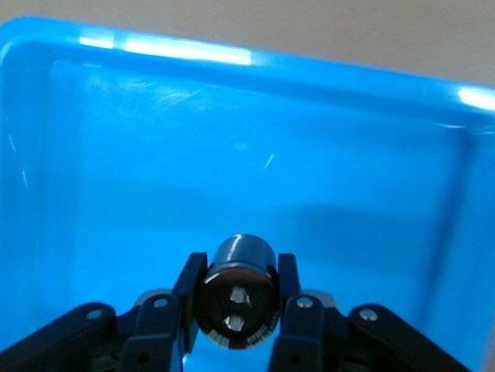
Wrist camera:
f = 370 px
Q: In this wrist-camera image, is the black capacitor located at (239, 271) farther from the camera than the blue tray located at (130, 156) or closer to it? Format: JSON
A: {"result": "closer"}
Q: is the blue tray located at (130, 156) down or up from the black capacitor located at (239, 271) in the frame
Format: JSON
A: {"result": "up"}
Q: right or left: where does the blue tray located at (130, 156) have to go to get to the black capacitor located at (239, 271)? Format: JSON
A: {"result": "right"}
